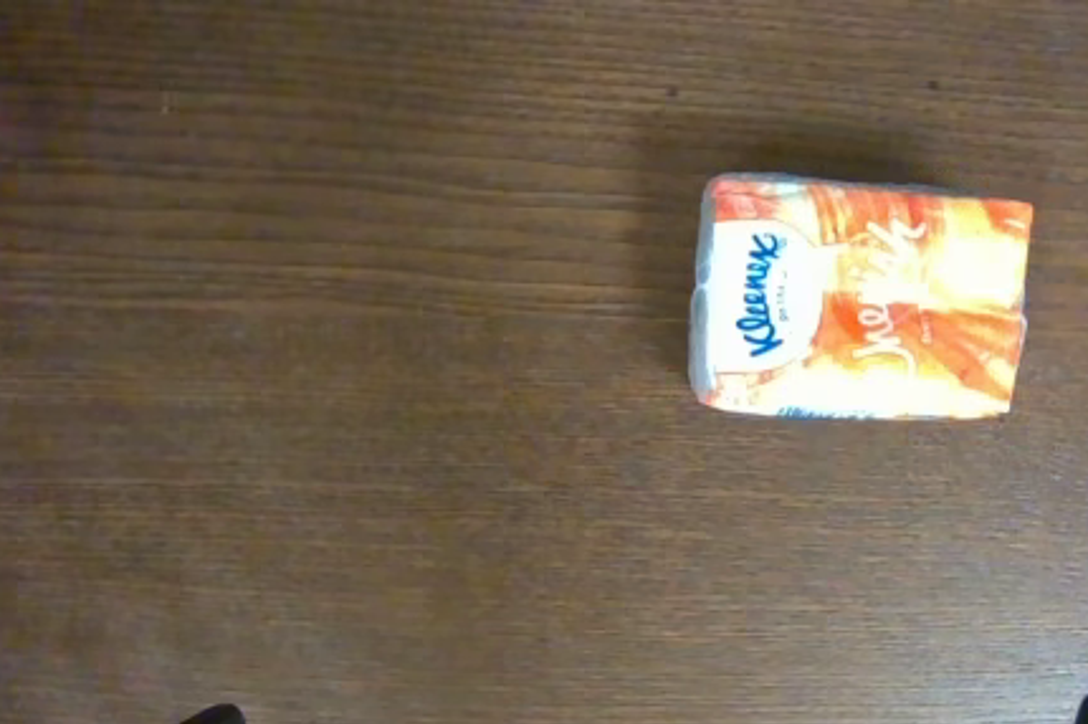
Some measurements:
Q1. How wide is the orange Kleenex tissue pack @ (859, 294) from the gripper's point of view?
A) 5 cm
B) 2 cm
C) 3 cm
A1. A

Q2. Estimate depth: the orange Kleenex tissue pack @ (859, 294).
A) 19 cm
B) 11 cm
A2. A

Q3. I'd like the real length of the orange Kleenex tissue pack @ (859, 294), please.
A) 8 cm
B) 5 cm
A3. A

